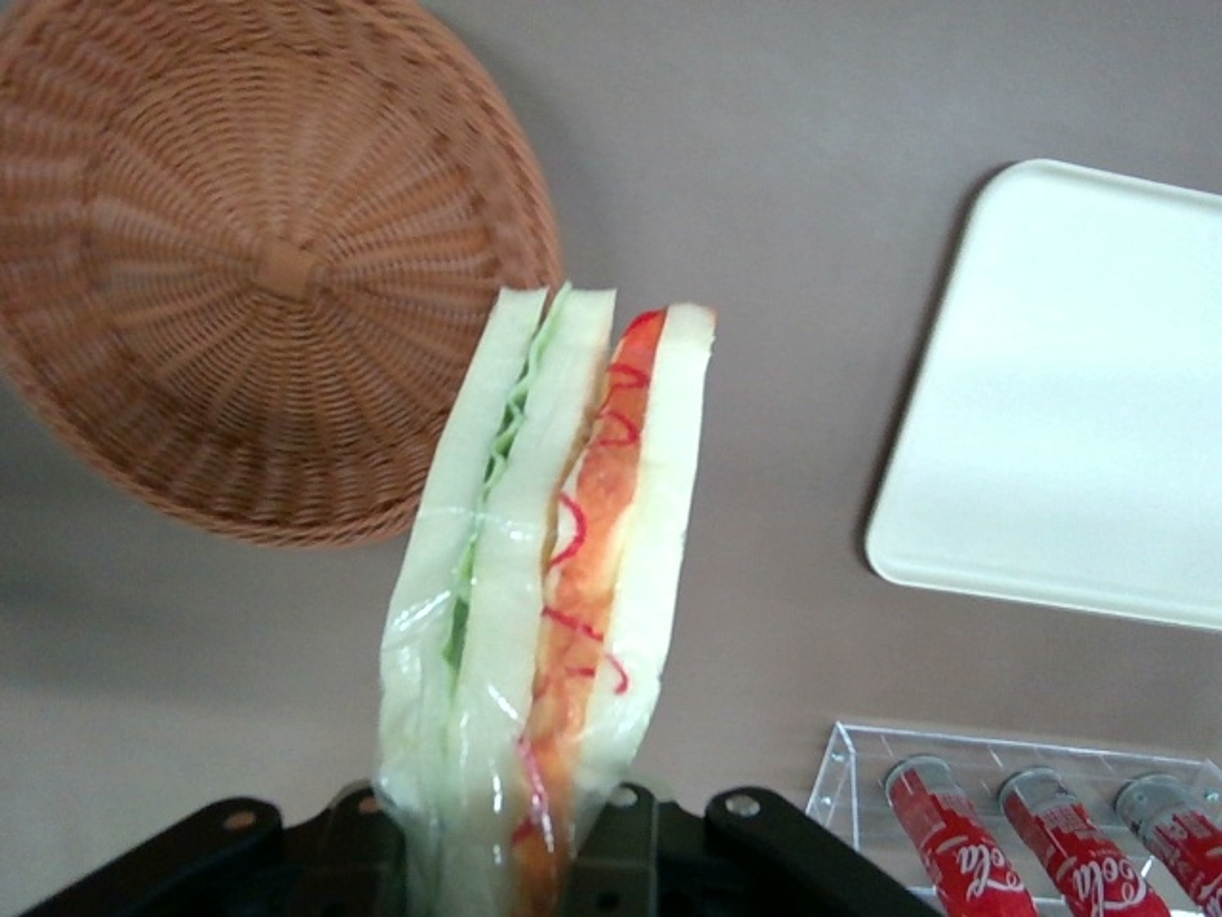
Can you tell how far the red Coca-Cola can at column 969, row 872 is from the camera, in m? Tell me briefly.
0.466 metres, roughly.
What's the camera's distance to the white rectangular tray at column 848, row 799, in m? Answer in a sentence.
The white rectangular tray at column 848, row 799 sits about 0.572 metres away.
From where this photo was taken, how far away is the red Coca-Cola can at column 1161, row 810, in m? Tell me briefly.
0.560 metres, roughly.
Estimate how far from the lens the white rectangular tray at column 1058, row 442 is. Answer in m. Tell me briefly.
Depth: 0.471 metres.
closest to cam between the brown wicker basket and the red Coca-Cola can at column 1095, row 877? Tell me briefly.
The brown wicker basket.
